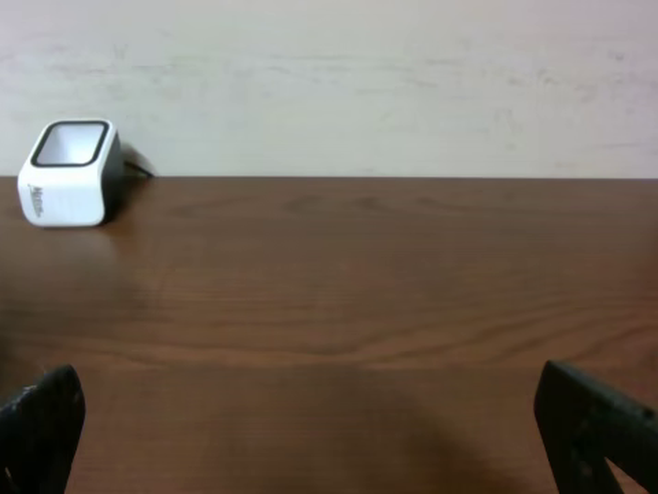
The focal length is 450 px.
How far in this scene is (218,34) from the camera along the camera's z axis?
1.679 feet

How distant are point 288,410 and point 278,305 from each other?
0.353 feet

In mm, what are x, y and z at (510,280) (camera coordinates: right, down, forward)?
(167, 31, 420)

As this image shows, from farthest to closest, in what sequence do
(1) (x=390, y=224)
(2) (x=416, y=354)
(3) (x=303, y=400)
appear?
(1) (x=390, y=224) → (2) (x=416, y=354) → (3) (x=303, y=400)

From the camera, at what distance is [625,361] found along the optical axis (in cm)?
33.8

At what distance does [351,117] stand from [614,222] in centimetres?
33.5

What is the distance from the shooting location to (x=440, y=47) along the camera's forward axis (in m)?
0.538

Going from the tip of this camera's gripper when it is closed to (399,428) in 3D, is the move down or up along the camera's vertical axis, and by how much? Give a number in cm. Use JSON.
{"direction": "down", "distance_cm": 7.8}

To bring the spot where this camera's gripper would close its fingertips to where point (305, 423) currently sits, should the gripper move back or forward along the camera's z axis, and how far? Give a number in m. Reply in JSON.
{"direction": "forward", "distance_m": 0.181}

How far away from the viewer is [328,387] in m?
0.302

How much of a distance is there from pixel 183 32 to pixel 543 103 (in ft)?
1.495

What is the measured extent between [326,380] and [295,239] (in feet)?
0.629

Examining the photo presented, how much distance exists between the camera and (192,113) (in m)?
0.555

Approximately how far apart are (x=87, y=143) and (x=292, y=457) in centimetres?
41.3

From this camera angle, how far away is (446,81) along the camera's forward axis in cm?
55.8

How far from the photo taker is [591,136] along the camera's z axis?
0.609 metres

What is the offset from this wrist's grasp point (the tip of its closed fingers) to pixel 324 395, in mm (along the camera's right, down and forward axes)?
(2, 64, 201)

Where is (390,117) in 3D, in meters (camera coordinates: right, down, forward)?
(0.078, -0.166, 0.576)

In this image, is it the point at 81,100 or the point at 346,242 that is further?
the point at 81,100

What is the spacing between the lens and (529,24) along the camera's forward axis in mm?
532

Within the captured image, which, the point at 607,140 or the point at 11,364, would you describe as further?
the point at 607,140

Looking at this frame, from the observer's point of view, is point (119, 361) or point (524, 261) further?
point (524, 261)

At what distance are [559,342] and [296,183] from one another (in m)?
0.360

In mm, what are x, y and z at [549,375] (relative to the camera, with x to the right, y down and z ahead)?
(46, 27, 95)

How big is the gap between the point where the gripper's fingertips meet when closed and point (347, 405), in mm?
208

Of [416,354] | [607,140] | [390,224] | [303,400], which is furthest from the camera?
[607,140]

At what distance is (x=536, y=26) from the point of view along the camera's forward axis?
535mm
